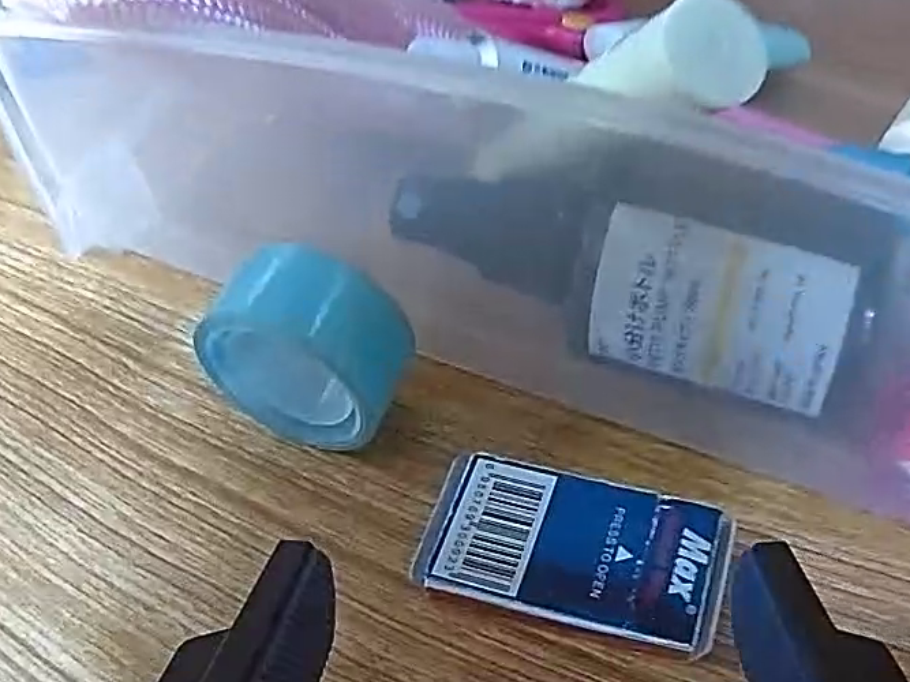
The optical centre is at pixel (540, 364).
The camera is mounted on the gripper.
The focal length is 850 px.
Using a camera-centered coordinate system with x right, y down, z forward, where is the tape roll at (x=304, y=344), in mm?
(-37, -2, 138)
